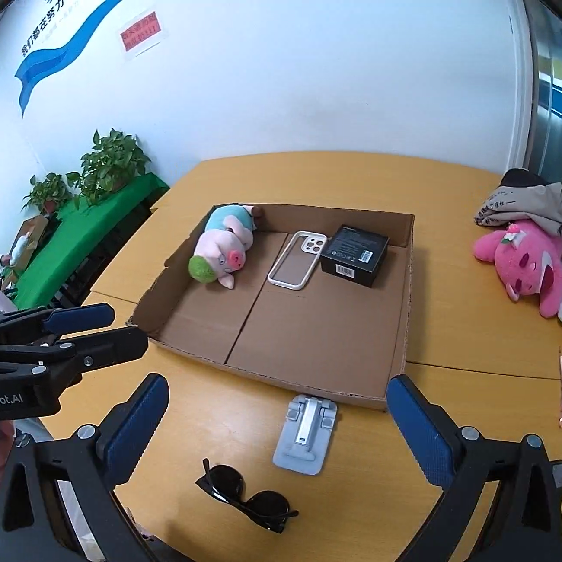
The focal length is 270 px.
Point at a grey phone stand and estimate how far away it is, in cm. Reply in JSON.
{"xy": [307, 432], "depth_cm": 30.6}
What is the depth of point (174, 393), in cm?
39.6
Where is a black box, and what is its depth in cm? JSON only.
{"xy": [355, 254], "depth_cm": 44.3}
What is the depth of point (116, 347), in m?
0.111
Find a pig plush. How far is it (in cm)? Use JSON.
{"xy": [223, 250], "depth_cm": 46.7}
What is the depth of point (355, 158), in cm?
78.3
